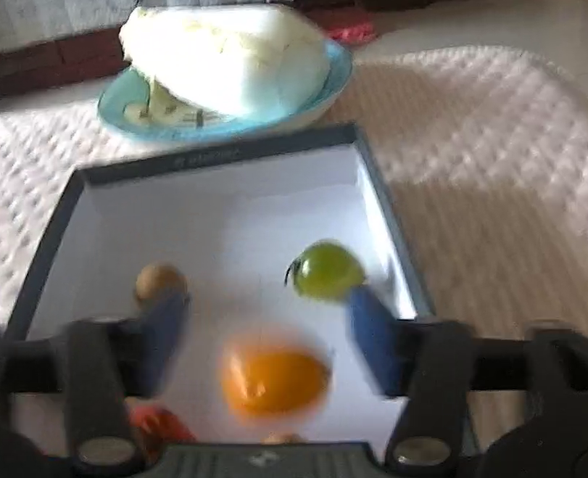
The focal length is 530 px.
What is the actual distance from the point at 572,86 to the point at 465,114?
120 millimetres

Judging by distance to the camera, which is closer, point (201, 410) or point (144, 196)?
point (201, 410)

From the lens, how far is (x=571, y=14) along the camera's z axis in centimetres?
187.4

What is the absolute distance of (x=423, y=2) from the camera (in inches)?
77.94

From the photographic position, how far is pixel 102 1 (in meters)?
1.54

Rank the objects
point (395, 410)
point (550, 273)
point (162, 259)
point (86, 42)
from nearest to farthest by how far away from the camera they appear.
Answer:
point (395, 410) < point (550, 273) < point (162, 259) < point (86, 42)

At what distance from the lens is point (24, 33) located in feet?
5.25

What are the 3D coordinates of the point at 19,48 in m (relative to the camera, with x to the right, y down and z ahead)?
(-0.969, -0.648, 1.636)

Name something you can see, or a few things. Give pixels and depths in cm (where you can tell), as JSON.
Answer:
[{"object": "shallow box", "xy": [229, 154], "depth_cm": 30.9}, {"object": "blue plate", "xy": [334, 82], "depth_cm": 37.8}, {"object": "green round fruit", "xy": [327, 270], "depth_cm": 24.4}, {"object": "halved cabbage", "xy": [229, 60], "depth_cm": 34.7}, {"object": "small brown fruit", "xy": [158, 281]}, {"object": "blurred orange fruit", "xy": [276, 383]}]

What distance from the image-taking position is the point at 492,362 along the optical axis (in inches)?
3.44

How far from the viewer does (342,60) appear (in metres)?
0.40

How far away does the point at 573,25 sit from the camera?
1.79 meters

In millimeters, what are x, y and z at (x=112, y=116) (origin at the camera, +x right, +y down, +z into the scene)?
(-139, -92, 390)

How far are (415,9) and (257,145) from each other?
1.98 metres

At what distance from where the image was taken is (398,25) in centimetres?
189.1

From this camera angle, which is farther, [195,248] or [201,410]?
[195,248]

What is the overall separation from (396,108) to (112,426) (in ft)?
1.21

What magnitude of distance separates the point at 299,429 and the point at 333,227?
12.5 centimetres
